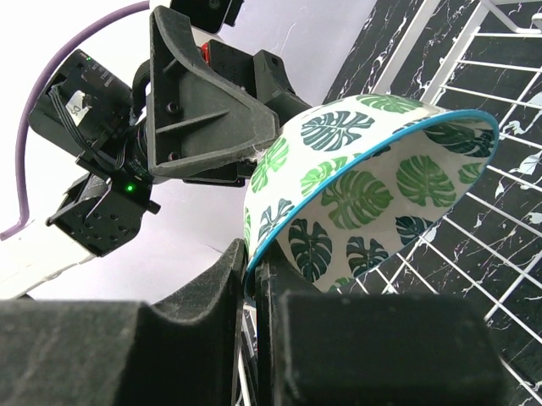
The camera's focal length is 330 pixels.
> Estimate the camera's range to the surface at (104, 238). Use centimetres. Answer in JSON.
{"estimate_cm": 29.8}
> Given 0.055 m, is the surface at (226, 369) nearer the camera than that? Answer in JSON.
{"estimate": false}
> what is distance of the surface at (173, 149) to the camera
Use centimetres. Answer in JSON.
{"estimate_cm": 18.9}
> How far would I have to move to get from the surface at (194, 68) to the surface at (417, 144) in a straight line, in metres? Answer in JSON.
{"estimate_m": 0.120}
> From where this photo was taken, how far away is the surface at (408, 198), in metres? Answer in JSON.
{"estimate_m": 0.183}
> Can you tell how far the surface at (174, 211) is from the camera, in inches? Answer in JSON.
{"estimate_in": 28.6}
